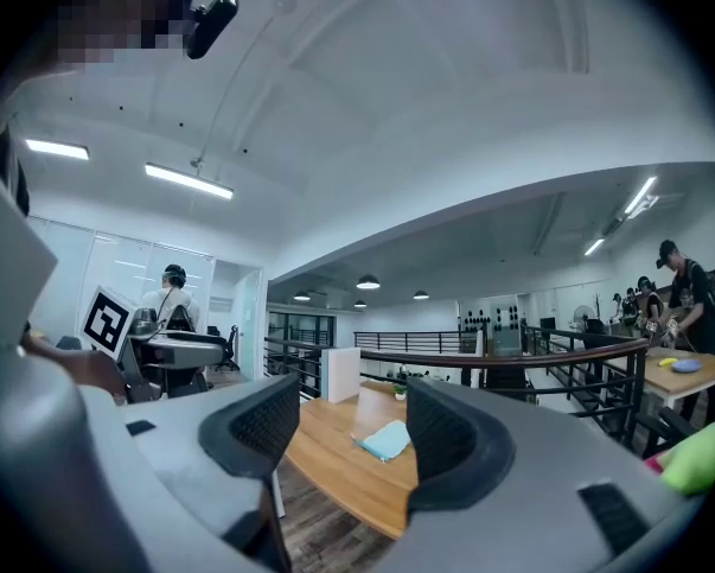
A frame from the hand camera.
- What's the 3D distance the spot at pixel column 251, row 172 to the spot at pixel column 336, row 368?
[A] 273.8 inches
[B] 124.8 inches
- B
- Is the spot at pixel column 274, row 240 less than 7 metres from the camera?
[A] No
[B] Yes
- B
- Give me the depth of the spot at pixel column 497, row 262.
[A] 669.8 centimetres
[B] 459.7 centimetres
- B
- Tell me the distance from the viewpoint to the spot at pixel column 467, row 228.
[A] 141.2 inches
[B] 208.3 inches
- A
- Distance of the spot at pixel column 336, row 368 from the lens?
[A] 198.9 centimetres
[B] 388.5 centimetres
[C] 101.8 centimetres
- C
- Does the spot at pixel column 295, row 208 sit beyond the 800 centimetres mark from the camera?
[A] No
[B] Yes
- A
